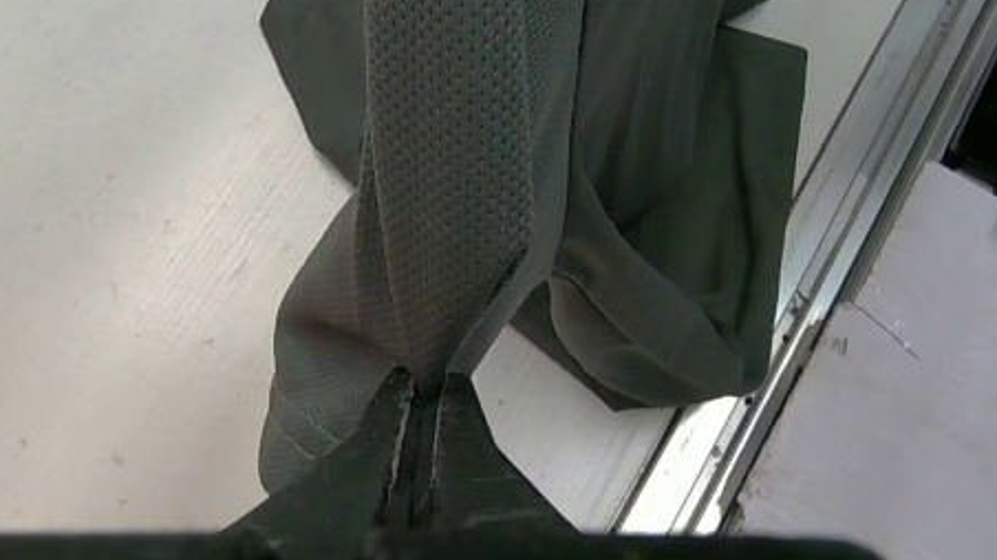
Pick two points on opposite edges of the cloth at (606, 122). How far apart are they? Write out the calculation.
True size ≈ 24.8 cm
Edges: (305, 122), (797, 122)
Size in the image = 797 − 305 = 492 px
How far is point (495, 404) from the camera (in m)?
0.401
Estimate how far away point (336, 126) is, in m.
0.432
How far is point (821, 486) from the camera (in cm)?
39.2
